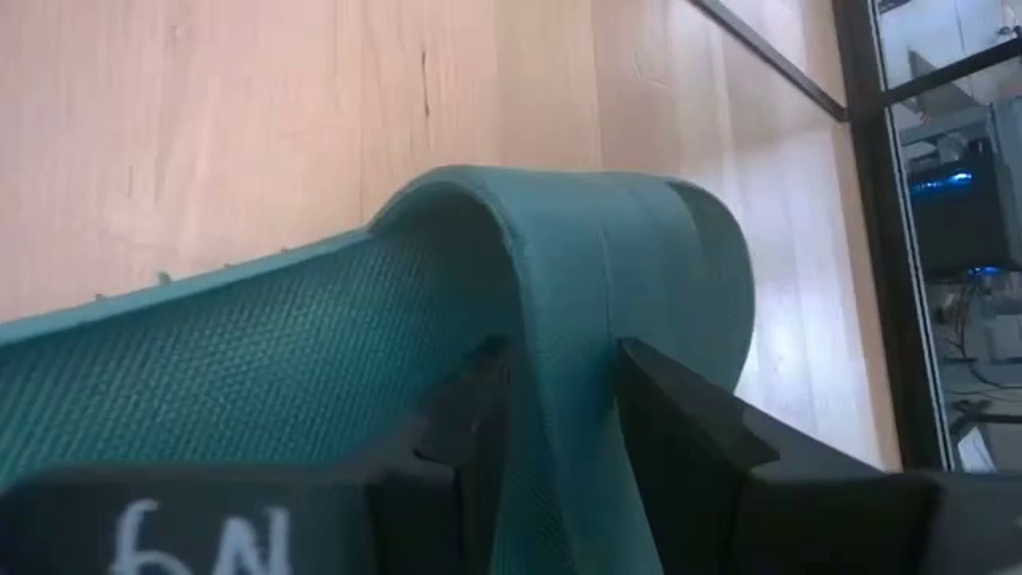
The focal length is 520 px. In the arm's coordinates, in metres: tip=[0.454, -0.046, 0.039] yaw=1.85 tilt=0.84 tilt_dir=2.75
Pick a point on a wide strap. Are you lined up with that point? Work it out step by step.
Wide strap: pixel (615, 272)
Where the gripper would land if lowered straight down: (563, 371)
Error right in the image ≈ 0.006 m
Error up in the image ≈ 0.019 m
Image right, in the arm's axes = (cos(yaw), sin(yaw)) = (cos(1.85), sin(1.85)) = (-0.276, 0.961)
Image up, in the arm's axes = (-sin(yaw), cos(yaw)) = (-0.961, -0.276)
Move = error right × image right + error up × image up = 0.006 × (-0.276, 0.961) + 0.019 × (-0.961, -0.276) = (-0.020, 0.001) m
New position = tip + move = (0.454, -0.046) + (-0.020, 0.001) = (0.434, -0.045) m
Length of the move = √((-0.020)² + 0.001²) = 0.02002 m
Lined up (within 0.02 m)? 0.02002 ≥ 0.02, so no
